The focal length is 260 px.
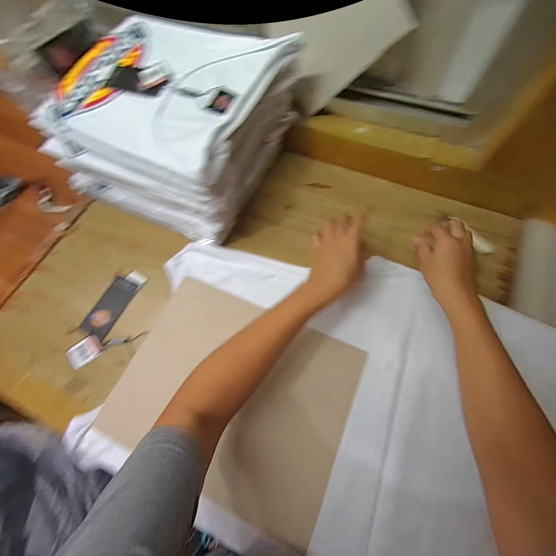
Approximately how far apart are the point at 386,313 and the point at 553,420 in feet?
0.870

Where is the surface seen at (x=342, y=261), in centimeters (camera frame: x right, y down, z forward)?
(7.8, -2.1, 31.3)

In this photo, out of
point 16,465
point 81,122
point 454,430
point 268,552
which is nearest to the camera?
point 268,552

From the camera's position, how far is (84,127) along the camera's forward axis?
15.23 inches

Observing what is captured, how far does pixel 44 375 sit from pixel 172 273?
9.87 inches

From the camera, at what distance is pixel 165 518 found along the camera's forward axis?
174 mm

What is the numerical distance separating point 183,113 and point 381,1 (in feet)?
0.961

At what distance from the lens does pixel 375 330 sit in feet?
1.274

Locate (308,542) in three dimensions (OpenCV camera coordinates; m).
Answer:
(0.037, 0.315, 0.307)

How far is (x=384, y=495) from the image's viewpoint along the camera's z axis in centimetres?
31.9

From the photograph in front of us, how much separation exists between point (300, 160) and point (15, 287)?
0.580 metres

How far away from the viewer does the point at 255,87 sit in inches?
14.02

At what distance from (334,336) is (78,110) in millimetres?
526

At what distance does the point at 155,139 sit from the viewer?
35.2cm

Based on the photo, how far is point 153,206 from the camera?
0.435m

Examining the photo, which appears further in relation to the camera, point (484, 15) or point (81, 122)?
point (81, 122)

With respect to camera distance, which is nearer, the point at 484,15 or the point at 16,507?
the point at 484,15

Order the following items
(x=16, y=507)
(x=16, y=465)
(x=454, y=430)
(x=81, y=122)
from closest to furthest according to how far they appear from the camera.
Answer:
(x=454, y=430), (x=81, y=122), (x=16, y=507), (x=16, y=465)

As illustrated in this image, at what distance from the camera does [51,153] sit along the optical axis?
43.4 centimetres

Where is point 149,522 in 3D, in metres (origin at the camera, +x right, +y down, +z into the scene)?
(-0.084, 0.160, 0.169)

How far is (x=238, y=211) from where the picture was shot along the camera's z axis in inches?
18.15

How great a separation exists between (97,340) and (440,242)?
531mm
